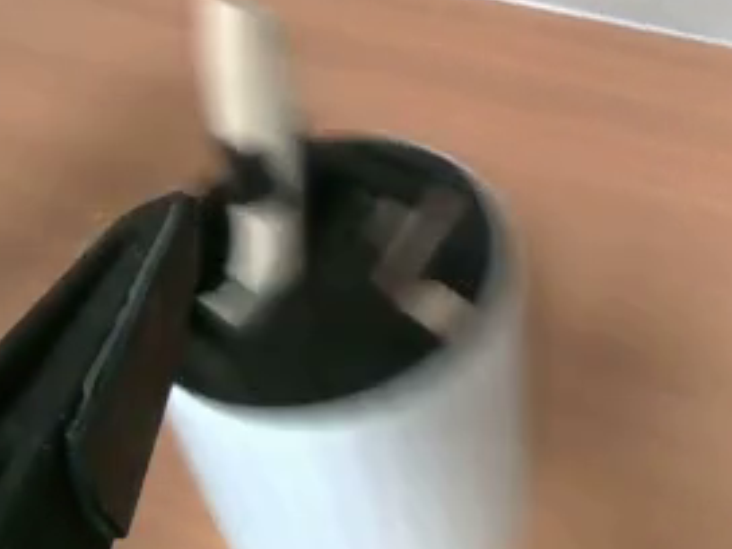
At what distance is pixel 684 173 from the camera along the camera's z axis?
64.0cm

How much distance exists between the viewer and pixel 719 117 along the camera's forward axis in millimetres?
669

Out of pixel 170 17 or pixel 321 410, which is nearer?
pixel 321 410

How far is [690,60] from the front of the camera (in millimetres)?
703

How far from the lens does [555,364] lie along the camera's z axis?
541 mm

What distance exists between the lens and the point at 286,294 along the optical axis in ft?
1.14

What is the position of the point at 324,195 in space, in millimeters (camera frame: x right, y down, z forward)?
(-17, -33, 373)

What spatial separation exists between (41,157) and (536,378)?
48.2 centimetres

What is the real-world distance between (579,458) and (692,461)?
63 millimetres

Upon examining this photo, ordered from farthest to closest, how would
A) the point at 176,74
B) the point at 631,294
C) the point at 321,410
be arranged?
1. the point at 176,74
2. the point at 631,294
3. the point at 321,410

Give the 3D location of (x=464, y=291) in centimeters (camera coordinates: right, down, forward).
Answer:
(3.8, 0.7, 33.3)

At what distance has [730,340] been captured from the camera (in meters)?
0.54

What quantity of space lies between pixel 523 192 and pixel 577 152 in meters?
0.07

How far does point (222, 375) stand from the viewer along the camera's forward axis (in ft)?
1.07

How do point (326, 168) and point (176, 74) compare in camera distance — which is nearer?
point (326, 168)

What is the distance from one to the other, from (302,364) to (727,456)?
0.28 metres

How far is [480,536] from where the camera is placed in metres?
0.41

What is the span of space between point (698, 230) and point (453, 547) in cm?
32.2

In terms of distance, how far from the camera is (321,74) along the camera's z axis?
31.07 inches

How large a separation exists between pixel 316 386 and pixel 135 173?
1.569 feet

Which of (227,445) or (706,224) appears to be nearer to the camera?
(227,445)

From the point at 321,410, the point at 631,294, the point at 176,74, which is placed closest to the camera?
the point at 321,410

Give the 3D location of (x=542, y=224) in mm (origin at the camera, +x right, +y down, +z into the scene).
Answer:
(128, -36, 629)
